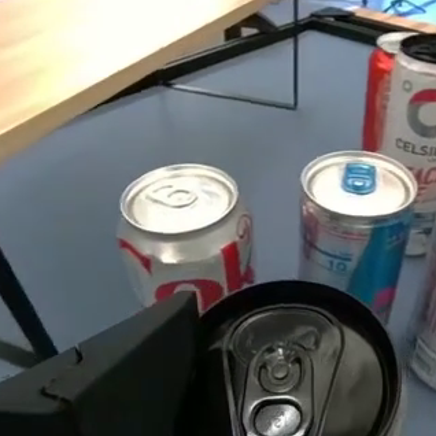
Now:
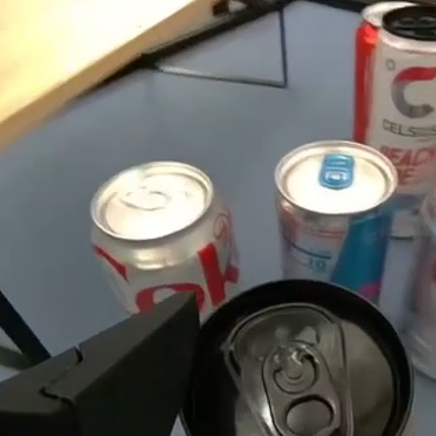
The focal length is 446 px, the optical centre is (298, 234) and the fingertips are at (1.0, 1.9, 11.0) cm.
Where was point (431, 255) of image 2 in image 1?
out of view
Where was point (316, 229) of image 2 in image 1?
[339, 231]
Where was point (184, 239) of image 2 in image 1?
[208, 236]
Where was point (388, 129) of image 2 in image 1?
[401, 148]
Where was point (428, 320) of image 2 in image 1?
out of view
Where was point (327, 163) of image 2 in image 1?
[349, 171]
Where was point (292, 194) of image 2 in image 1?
[317, 196]
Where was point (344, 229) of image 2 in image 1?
[367, 232]
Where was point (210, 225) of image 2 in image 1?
[234, 224]
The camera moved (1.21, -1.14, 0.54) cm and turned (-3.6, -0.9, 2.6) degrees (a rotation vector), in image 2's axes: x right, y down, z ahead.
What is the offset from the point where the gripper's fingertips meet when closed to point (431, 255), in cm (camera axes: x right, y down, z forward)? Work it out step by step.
In image 1: out of view, so can't triangulate
Depth by eye ~ 20.2 cm
Right of the camera = (x - centre x) * depth / focal length = (431 - 298) * 20.2 / 446 = 6.0 cm
Down from the camera = (y - centre y) * depth / focal length = (255 - 234) * 20.2 / 446 = 1.0 cm
From the fingertips = (right, down, depth) - fingertips = (6.0, 1.0, 20.2) - (1.0, 1.9, 11.0) = (5.0, -0.9, 9.2) cm
Would closing now pinch that exact spot? no
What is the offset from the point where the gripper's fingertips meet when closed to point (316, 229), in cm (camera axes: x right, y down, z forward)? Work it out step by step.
In image 1: (339, 231)
Lens distortion: small
With the camera's turn undone = (339, 231) rotated by (3.6, 0.9, -2.6) degrees = (345, 201)
Parallax in x = 345 - 316 = 29 px
Pixels from centre = 345 - 298 = 47 px
Depth = (focal length * move right - pixels from centre * move ahead) / parallax = (446 * 1.21 - 47 * 0.54) / 29 = (539.66 - 25.38) / 29 = 514.28 / 29 = 17.7 cm
Right of the camera = (x - centre x) * depth / focal length = (316 - 298) * 17.7 / 446 = 0.7 cm
Down from the camera = (y - centre y) * depth / focal length = (229 - 234) * 17.7 / 446 = -0.2 cm
From the fingertips = (right, down, depth) - fingertips = (0.7, -0.2, 17.7) - (1.0, 1.9, 11.0) = (-0.3, -2.1, 6.7) cm
Would closing now pinch that exact spot? no
